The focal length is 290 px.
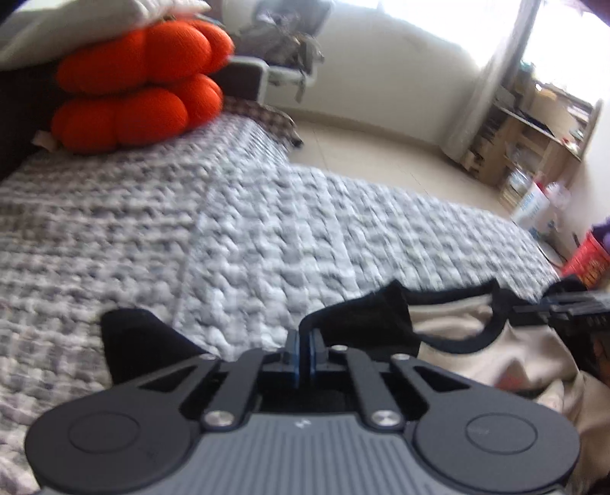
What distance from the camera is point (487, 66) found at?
5.079 ft

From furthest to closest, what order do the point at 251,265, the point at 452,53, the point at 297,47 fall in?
the point at 452,53 > the point at 297,47 > the point at 251,265

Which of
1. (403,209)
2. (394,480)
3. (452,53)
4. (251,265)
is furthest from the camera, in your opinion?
(452,53)

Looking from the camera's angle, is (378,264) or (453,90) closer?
(378,264)

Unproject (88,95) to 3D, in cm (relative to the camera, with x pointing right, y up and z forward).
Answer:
(-37.9, 30.7, 32.5)

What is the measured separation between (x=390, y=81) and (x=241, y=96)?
1.847 m

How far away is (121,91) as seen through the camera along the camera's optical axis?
13.49 inches

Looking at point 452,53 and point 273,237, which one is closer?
point 273,237

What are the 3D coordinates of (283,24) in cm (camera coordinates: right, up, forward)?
(-10.1, 130.5, 110.1)

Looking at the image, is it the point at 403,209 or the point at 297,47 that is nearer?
the point at 403,209

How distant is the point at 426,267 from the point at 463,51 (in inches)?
102.02

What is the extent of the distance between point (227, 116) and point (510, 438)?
0.716m

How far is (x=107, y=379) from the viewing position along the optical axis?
15.2cm

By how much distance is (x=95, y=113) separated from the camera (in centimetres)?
32.8

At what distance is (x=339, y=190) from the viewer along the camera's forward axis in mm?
361

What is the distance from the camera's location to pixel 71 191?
28.9 centimetres

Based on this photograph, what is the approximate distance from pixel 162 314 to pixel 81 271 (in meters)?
0.110

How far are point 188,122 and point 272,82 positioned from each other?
97.9 centimetres

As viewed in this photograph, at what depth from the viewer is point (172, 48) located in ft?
1.067

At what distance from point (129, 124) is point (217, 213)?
0.273m

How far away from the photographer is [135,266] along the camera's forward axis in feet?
0.755

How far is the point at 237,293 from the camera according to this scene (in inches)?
8.28

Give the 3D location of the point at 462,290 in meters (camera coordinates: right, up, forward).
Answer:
(0.154, -0.020, 0.244)
